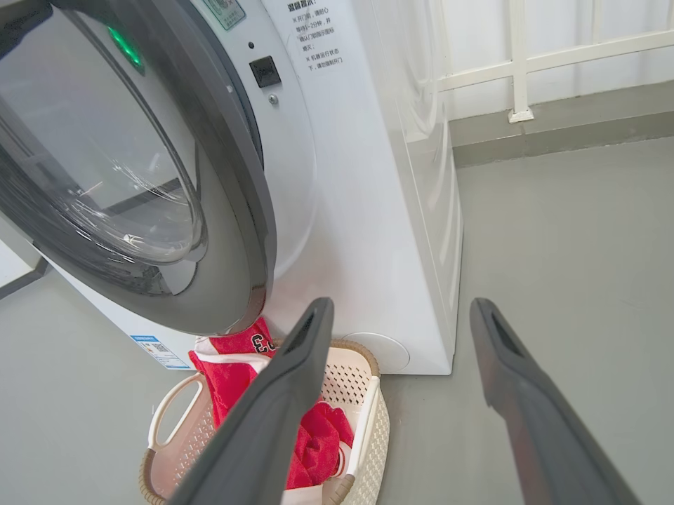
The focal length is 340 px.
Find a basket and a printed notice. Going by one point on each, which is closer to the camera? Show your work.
Basket: pixel (352, 391), depth ≈ 57.4 cm
Printed notice: pixel (324, 39), depth ≈ 26.9 cm
Compare the depths: 26.9 < 57.4
Closer: printed notice
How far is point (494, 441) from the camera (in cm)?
49.1
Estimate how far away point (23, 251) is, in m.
1.488
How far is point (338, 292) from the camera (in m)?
0.466
